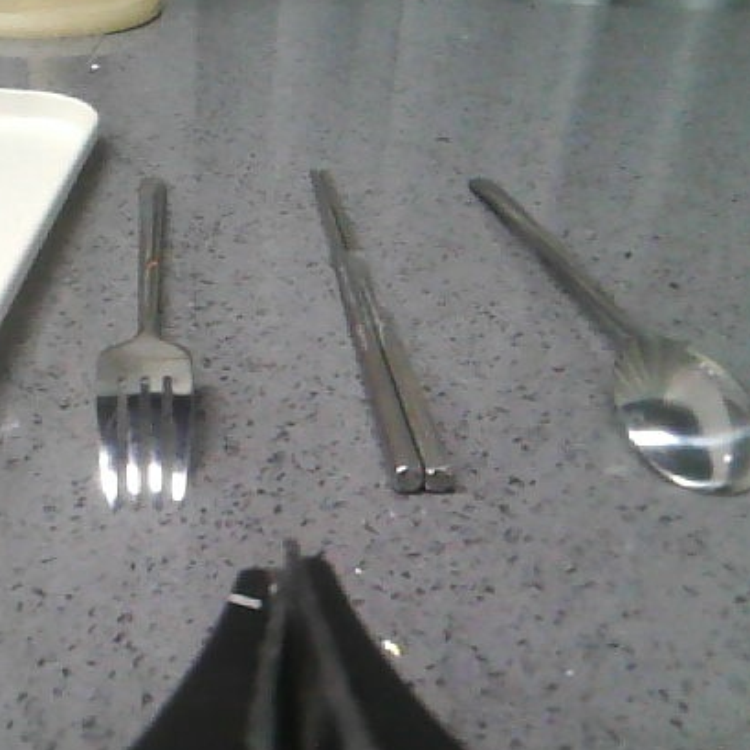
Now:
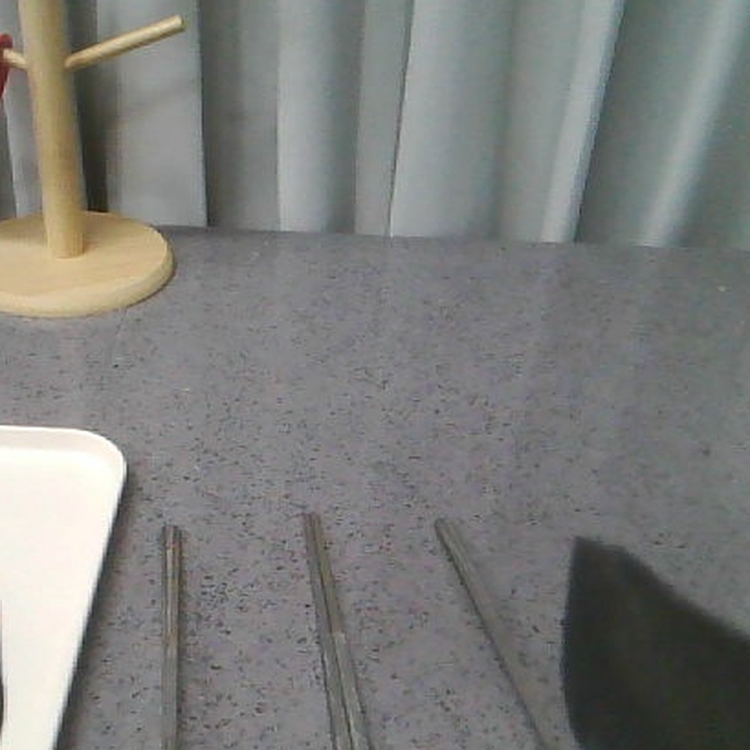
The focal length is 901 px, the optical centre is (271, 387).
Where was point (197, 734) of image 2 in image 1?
[183, 330]
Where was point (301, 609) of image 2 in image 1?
[311, 242]
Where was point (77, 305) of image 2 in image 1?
[50, 26]
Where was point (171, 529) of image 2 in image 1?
[153, 178]
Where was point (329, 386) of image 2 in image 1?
[339, 90]
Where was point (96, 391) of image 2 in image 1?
[68, 88]
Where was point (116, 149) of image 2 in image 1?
out of view
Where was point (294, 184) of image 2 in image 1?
out of view
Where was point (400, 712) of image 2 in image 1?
[434, 318]
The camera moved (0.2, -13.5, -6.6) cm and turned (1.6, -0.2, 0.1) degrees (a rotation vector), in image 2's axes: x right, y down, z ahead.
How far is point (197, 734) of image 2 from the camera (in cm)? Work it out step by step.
Match in image 1: (183, 330)
Lens distortion: small
Corrected for the turn = (183, 330) rotated by (-1.6, 0.2, -0.1) degrees = (186, 355)
Shift in y = 355 − 734 = -379 px
Pixels from centre = 355 − 387 = -32 px
Depth = (focal length × move down − pixels from centre × move ahead) / shift = (901 × (-13.5) − (-32) × (-6.6)) / (-379) = (-12163.5 − 211.2) / (-379) = -12374.7 / (-379) = 32.7 cm
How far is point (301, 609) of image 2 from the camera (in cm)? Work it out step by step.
Match in image 1: (311, 242)
Lens distortion: small
Corrected for the turn = (311, 242) rotated by (-1.6, 0.2, -0.1) degrees = (314, 268)
Shift in y = 268 − 609 = -341 px
Pixels from centre = 268 − 387 = -119 px
Depth = (focal length × move down − pixels from centre × move ahead) / shift = (901 × (-13.5) − (-119) × (-6.6)) / (-341) = (-12163.5 − 785.4) / (-341) = -12948.9 / (-341) = 38.0 cm
